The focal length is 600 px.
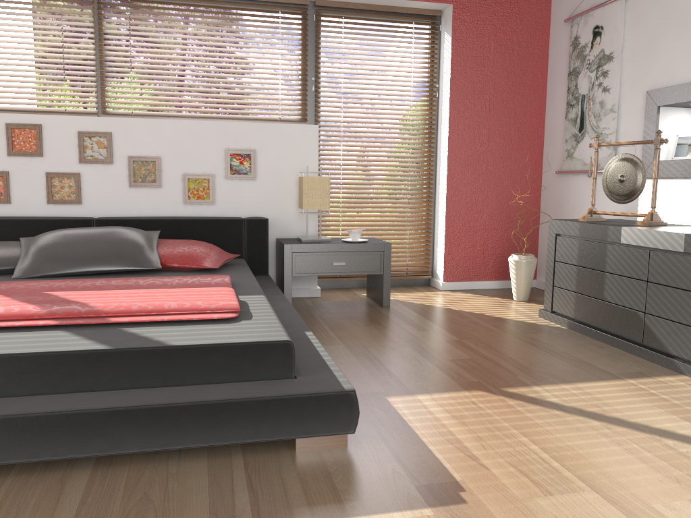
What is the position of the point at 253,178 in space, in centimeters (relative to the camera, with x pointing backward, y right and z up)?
(-405, -62, 55)

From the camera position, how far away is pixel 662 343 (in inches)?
108

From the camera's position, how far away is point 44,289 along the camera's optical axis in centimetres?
256

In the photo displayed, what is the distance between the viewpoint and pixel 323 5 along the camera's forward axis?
4273 millimetres

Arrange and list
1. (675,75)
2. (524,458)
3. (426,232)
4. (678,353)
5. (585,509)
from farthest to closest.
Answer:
(426,232) → (675,75) → (678,353) → (524,458) → (585,509)

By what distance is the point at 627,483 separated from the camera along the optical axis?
1.63 metres

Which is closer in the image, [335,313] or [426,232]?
[335,313]

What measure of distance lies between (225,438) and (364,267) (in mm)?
2242

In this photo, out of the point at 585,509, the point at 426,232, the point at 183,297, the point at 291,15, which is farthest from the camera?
the point at 426,232

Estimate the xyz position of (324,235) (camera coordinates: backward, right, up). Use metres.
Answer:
(-4.49, -0.16, 0.17)

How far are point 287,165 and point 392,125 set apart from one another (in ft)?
3.20

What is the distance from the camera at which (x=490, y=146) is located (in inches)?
179

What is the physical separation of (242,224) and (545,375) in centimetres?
215

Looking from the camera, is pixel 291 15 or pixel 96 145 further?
pixel 291 15

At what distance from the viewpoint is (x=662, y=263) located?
8.94ft

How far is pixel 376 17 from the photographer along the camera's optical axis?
4.44m

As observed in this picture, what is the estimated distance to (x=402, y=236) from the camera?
15.3 feet

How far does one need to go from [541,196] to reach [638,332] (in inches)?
78.7

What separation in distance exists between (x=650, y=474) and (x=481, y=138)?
3.21m

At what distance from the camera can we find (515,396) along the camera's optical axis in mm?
2295

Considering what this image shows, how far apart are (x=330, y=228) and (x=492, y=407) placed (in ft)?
8.37

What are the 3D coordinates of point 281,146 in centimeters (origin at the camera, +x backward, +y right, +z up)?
(-407, -43, 77)

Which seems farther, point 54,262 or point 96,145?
point 96,145
